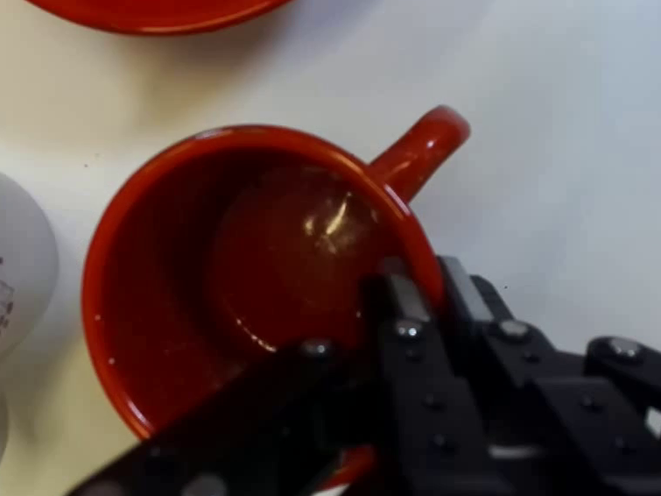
Question: please estimate depth for the spot at [547, 450]
Answer in millimeters.
Answer: 104 mm

Question: Between the spot at [195, 389] and the spot at [434, 220], what's closest to the camera?
Answer: The spot at [195, 389]

Question: For this image, determine the depth of the spot at [587, 316]. Answer in millimeters.
Answer: 261 mm

Question: Relative to the camera, is the spot at [290, 301] nearer than the spot at [163, 185]? Return a boolean.
Answer: False

